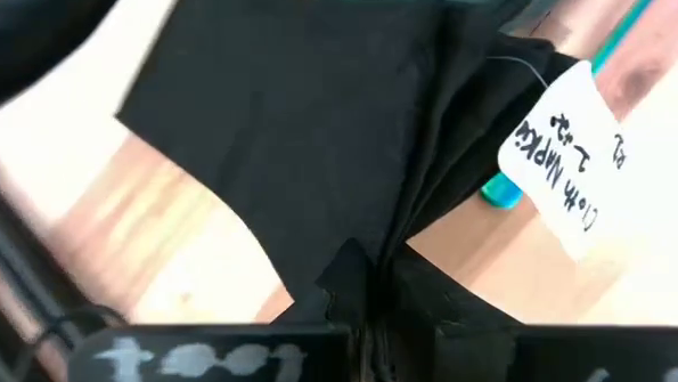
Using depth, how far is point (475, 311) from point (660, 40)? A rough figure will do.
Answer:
Approx. 0.20m
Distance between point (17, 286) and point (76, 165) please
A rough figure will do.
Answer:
Approx. 0.09m
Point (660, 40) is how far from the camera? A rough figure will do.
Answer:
Approx. 0.18m
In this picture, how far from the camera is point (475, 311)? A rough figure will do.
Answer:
Approx. 0.06m
